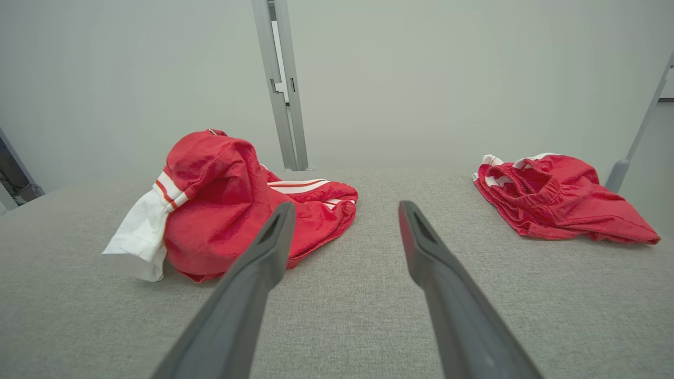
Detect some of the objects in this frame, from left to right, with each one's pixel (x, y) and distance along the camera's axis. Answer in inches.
red cloth garment: [218, 191], 9.1 in
red cloth garment: [545, 196], 10.7 in

